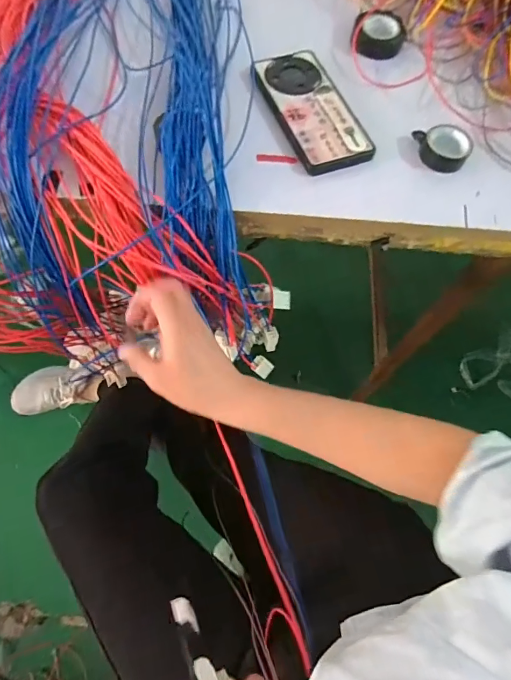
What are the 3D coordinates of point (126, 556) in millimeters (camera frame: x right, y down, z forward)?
(-162, 273, 515)

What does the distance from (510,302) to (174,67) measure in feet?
4.010

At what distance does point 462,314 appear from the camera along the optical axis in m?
1.397

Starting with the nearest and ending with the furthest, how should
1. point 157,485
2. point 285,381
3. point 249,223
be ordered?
point 249,223 → point 157,485 → point 285,381

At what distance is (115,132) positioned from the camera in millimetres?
426

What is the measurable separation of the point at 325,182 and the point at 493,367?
0.945m

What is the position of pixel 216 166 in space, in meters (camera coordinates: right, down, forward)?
(-0.037, -0.164, 0.404)

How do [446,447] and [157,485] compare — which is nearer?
[446,447]

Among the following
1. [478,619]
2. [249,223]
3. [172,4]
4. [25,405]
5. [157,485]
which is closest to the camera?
[478,619]

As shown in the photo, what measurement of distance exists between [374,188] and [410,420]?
0.233m

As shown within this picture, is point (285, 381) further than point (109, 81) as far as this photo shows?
Yes

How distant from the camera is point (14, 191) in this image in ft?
1.309

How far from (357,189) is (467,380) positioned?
0.901 m

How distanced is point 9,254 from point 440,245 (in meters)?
0.437

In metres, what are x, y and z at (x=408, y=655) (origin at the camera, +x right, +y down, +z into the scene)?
(0.094, 0.194, 0.252)

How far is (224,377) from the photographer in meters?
0.391

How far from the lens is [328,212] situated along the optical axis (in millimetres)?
414

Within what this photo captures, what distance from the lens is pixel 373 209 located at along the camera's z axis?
1.370ft

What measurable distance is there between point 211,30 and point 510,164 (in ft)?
1.173

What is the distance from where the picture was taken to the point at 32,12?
1.511 ft

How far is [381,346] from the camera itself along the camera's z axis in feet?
3.091

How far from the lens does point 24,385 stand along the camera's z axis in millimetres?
973
